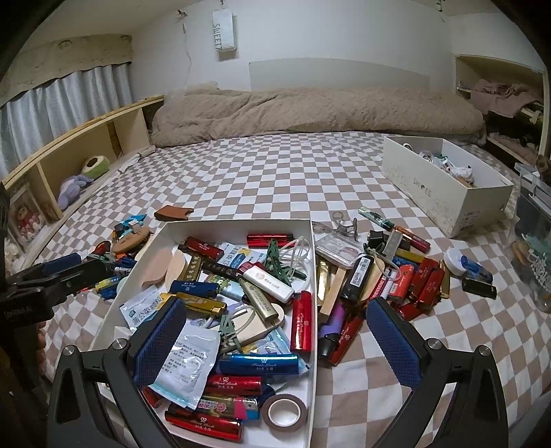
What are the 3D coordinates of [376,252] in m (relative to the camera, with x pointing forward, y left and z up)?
(0.310, -0.156, -0.024)

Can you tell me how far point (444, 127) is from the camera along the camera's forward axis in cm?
70.8

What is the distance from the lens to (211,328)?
231 millimetres

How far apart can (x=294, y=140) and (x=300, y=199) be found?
17.99 inches

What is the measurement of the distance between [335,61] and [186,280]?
131.4 centimetres

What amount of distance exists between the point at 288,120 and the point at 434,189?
76.2cm

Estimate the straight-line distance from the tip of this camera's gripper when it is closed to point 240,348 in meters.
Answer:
0.12

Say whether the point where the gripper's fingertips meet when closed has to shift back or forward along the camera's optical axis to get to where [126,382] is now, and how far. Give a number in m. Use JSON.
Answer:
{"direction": "back", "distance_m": 0.086}

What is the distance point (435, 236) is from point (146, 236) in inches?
22.96

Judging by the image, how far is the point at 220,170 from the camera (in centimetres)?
65.2

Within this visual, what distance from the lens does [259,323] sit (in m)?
0.23

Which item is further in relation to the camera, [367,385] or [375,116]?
[375,116]

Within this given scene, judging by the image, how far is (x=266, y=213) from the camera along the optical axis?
441 mm

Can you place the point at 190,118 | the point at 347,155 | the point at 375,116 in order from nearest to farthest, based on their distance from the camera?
the point at 347,155
the point at 375,116
the point at 190,118

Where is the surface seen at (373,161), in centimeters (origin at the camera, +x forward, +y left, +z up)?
(61.1, -30.9, 24.6)

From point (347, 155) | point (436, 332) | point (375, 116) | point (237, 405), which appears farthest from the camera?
point (375, 116)

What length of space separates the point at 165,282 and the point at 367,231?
36.8 cm

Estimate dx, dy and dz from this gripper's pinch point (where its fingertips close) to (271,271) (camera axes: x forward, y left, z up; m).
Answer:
(0.169, 0.010, -0.012)

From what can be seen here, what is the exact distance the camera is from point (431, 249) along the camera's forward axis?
310mm

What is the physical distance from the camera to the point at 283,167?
611 millimetres

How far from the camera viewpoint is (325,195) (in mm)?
477

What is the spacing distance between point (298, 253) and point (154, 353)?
0.842ft

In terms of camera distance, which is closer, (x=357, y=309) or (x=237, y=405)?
(x=237, y=405)

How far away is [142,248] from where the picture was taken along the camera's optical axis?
14.44 inches

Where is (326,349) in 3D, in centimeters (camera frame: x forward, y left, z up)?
(20.0, -5.2, -11.9)

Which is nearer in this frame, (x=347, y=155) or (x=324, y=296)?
(x=324, y=296)

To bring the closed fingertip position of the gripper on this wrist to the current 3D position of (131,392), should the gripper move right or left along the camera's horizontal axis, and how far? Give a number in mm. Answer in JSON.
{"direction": "left", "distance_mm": 46}
